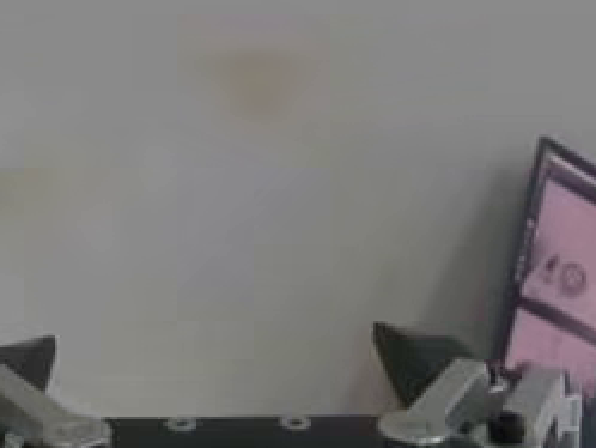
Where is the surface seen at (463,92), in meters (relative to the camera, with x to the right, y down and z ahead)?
(0.158, -0.129, 0.791)

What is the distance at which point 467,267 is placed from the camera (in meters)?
0.833

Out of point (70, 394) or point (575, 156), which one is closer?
point (70, 394)

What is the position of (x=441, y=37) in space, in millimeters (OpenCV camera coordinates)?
(135, -180, 770)

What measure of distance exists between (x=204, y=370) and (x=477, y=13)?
42.9cm

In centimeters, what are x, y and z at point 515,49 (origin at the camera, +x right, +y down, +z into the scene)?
(21.1, -17.3, 80.3)

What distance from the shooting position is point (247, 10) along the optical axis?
0.692 meters

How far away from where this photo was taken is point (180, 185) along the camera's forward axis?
2.301 ft

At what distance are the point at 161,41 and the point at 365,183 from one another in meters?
0.239

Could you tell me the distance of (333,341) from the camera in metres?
0.791

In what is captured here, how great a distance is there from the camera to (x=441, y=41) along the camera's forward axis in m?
0.772

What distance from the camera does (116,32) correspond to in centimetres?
65.1

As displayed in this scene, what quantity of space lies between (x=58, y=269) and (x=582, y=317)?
1.619ft

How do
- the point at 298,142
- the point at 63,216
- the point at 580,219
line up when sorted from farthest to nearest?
the point at 580,219
the point at 298,142
the point at 63,216

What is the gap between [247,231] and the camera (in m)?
0.735

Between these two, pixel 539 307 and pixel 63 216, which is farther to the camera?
pixel 539 307

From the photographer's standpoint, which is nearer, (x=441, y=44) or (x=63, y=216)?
(x=63, y=216)

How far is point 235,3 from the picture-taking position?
0.686 m

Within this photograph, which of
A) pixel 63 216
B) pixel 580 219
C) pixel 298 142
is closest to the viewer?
pixel 63 216

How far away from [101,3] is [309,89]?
206 mm

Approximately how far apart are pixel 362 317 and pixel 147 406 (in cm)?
22.6

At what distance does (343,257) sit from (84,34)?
1.057 feet

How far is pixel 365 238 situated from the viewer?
78.3 centimetres
